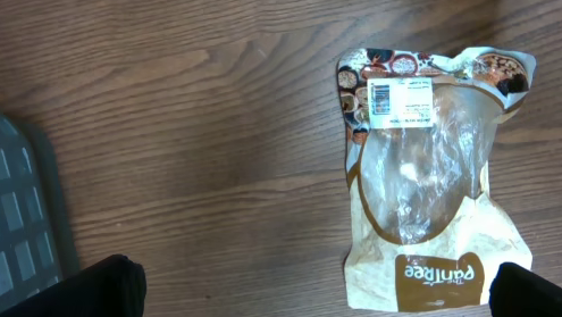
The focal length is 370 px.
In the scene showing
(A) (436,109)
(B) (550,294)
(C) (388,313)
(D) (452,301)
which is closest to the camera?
(B) (550,294)

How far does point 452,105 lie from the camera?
26.5 cm

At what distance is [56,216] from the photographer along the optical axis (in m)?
0.330

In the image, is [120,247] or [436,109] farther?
[120,247]

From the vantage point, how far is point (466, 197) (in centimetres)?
27.4

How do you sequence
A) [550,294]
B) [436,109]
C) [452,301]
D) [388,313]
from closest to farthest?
[550,294] → [436,109] → [452,301] → [388,313]

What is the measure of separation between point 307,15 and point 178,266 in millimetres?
250

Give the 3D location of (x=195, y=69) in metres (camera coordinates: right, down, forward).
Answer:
(-0.073, -0.077, 0.324)

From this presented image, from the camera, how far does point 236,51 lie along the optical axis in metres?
0.319

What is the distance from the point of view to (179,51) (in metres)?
0.324

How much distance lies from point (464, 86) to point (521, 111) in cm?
7.7

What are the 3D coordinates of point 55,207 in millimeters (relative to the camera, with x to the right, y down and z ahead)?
(-192, 41, 331)

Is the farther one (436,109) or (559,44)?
(559,44)

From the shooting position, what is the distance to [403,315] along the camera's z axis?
1.078 feet

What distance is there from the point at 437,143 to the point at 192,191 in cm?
21.1

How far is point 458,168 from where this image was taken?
270 millimetres

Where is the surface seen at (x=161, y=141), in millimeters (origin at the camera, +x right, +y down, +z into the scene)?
(-104, -15, 334)

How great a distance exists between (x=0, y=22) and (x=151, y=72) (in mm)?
140

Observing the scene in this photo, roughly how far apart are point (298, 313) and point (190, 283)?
0.102 meters

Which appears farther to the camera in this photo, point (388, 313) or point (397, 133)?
point (388, 313)

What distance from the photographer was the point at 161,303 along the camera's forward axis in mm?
352

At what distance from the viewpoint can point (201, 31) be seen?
0.320m

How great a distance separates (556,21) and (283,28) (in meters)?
0.232
